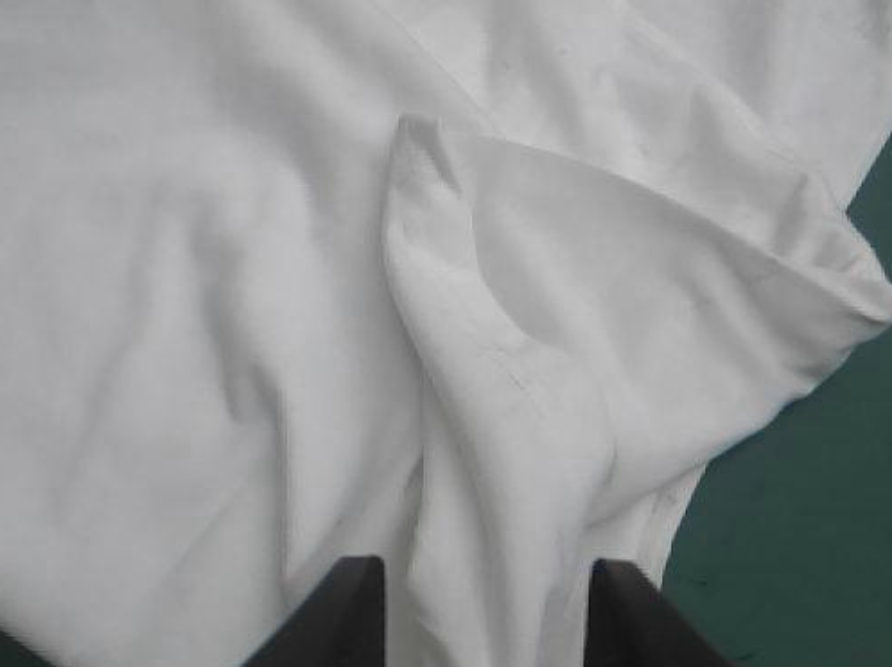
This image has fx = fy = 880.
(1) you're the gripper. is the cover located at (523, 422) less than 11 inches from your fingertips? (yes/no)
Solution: Yes.
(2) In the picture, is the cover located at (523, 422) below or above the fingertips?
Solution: Above.
